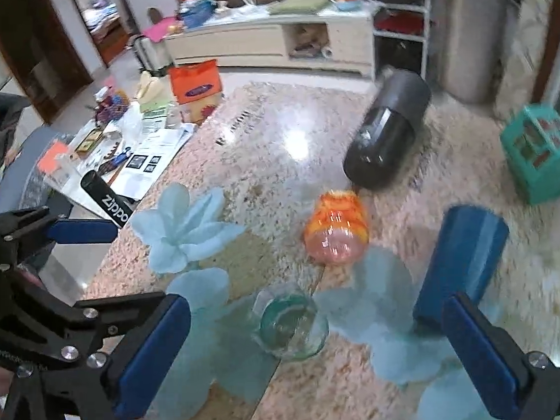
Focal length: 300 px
Prompt: Suppose the black bottle at (x=377, y=153) gets towed away from the blue cup. Which side of the black bottle at (x=377, y=153) is at the back, right or left?
Response: right

Prompt: Which way should the black bottle at (x=377, y=153) be pushed to move it toward the middle of the photo, left or right?
Response: left

Prompt: Trimming the image upward from its lower edge, which of the black bottle at (x=377, y=153) or the blue cup is the last to be trimmed off?
Response: the black bottle

